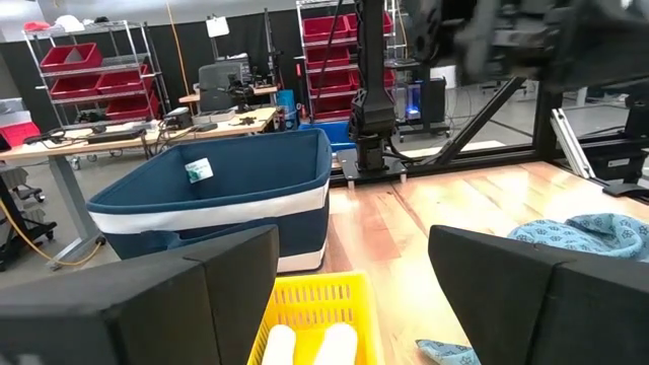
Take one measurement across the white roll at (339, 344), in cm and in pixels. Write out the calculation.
Physical span ≈ 2.9 cm
Opposite edges: (322, 344), (357, 344)
Apparent span = 357 − 322 = 35 px
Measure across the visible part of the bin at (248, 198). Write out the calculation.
Physical span ≈ 27.5 cm
Opposite edges: (88, 200), (328, 200)
Apparent span = 328 − 88 = 240 px
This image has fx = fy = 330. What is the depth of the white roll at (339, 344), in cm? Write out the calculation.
Depth = focal length × physical span / apparent span = 330 × 2.9 / 35 = 27.3 cm
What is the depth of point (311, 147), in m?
0.615
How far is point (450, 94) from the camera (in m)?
3.643
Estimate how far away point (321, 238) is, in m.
0.404
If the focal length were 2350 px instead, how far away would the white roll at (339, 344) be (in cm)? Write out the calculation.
Depth = focal length × physical span / apparent span = 2350 × 2.9 / 35 = 194.7 cm
